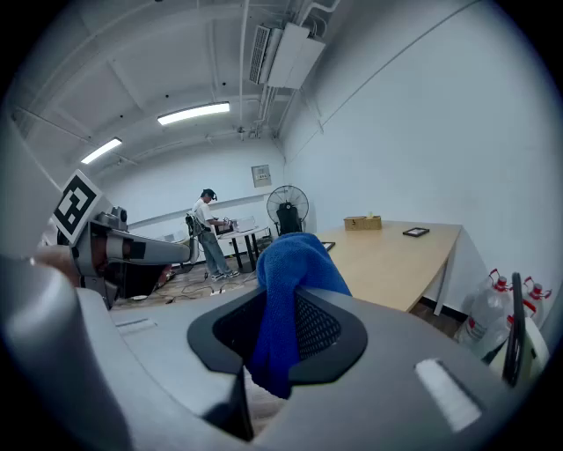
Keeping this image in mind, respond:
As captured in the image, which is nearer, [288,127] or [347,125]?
[347,125]

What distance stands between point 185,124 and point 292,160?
3.119 meters

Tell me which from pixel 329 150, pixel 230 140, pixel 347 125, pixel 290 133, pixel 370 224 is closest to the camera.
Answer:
pixel 370 224

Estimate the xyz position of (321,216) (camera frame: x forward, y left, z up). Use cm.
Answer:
(274.6, -86.6, 9.1)

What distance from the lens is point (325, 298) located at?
0.257ft

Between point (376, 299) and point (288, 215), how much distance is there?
298.3 centimetres

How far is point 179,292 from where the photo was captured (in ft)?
6.572

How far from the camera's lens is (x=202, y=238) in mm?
2326

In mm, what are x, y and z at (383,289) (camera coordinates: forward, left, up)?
(359, -358, -239)

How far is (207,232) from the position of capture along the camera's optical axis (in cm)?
233.7

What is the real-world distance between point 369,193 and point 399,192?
0.432 metres

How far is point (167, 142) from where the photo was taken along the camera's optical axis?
2846 millimetres

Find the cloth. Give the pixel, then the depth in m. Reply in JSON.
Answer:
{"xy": [290, 292], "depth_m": 0.101}

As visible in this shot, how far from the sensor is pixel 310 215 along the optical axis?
126.09 inches

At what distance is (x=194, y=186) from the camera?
352.4cm

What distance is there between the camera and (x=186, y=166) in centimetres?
339.3

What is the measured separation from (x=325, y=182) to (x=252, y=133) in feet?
10.155

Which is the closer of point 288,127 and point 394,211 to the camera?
point 394,211
